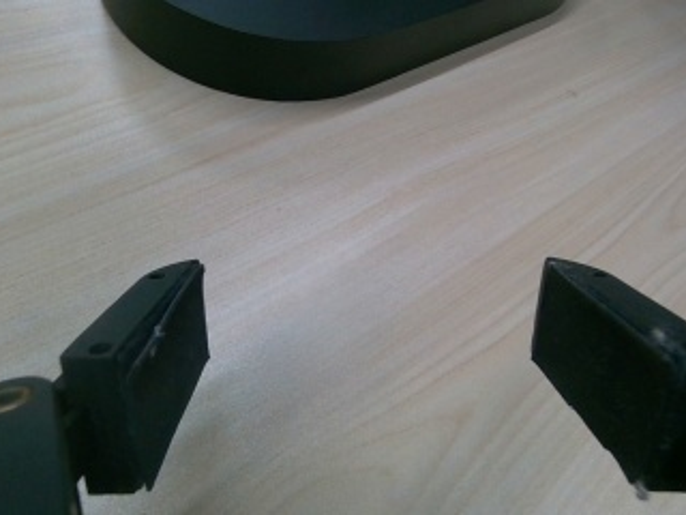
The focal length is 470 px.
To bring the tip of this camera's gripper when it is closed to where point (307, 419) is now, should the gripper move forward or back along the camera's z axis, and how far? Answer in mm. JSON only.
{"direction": "forward", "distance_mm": 21}

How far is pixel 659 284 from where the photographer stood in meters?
0.19

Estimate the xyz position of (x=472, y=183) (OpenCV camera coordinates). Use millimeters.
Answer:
(53, -31, 194)

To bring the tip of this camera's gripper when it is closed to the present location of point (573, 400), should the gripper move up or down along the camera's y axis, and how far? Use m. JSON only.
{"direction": "down", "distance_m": 0.019}

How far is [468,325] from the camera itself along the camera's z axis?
16.2cm

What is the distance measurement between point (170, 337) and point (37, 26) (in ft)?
0.56

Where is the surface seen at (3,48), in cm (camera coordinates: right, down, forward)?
(-12.7, -7.8, 16.8)

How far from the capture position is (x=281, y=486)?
125mm

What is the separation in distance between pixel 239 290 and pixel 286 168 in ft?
0.17

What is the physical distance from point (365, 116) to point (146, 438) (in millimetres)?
160

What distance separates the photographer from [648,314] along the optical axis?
0.251 ft

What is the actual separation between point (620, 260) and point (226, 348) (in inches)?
6.33

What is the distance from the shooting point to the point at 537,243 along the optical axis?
0.19m

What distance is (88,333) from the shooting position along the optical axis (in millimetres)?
68

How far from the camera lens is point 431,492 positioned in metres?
0.13

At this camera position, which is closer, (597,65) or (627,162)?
(627,162)

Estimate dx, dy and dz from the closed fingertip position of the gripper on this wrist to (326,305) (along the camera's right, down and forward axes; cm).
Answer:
(-1.1, 0.8, 3.9)

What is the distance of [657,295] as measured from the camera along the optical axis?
0.623 ft

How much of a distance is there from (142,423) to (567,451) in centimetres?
13.4

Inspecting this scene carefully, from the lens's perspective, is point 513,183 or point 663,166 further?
point 663,166

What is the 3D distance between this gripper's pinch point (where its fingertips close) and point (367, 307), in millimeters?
43

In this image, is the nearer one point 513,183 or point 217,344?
point 217,344

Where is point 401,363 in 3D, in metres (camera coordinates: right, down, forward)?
(0.019, 0.034, 0.150)

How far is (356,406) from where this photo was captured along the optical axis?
140mm

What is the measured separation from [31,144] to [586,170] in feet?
0.74

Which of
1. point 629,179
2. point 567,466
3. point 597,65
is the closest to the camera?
point 567,466

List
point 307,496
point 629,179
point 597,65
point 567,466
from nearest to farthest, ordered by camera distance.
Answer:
point 307,496
point 567,466
point 629,179
point 597,65
